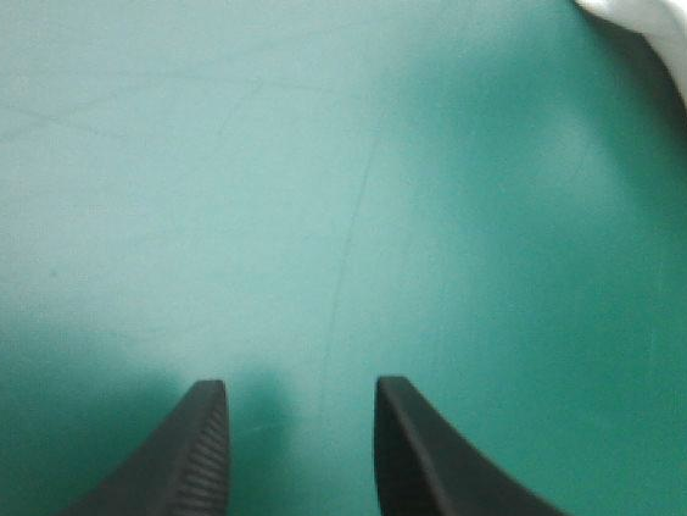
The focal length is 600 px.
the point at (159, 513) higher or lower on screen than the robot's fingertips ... Lower
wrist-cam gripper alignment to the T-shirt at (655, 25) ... Right 4.6 inches and up 2.9 inches
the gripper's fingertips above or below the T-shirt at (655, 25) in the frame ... Below
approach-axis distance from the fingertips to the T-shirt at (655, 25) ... 4.4 inches
